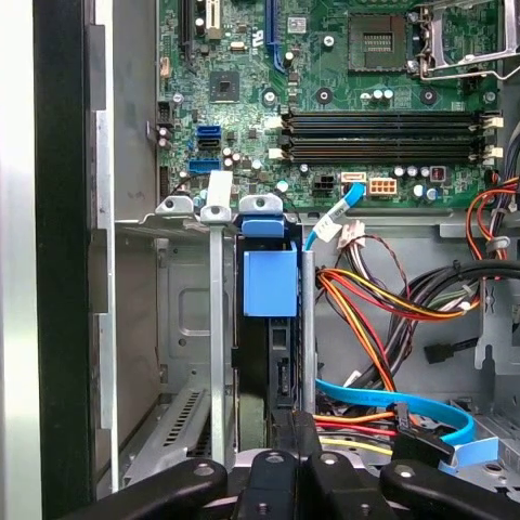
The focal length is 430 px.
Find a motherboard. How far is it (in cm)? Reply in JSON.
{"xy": [301, 96], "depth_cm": 30.6}
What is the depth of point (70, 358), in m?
0.156
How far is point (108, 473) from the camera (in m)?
0.165
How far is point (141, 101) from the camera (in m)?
0.277
